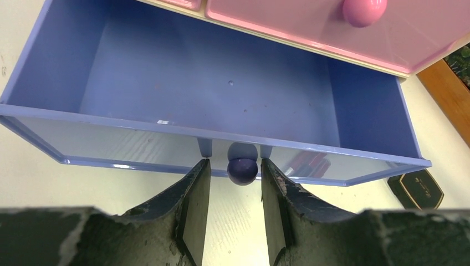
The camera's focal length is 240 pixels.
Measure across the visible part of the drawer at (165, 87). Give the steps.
True size ≈ 23.0 cm
Opposite edges: (12, 75), (406, 106)
Apparent size = √((406 − 12)² + (106 − 75)²) = 395 px
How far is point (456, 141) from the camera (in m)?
0.425
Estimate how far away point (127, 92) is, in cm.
18.5
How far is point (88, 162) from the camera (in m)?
0.154
